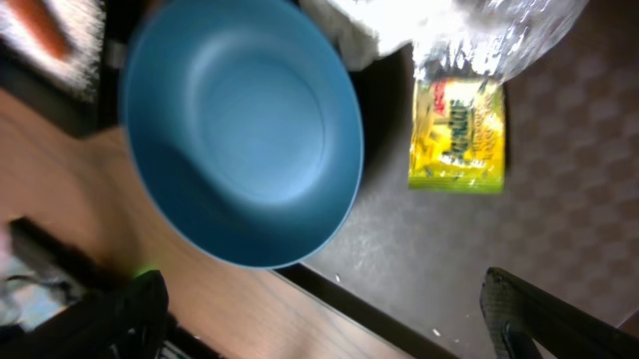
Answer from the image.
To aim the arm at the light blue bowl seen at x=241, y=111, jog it 6.6 centimeters to the left and 0.8 centimeters up.
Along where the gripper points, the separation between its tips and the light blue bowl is 20.6 centimeters.
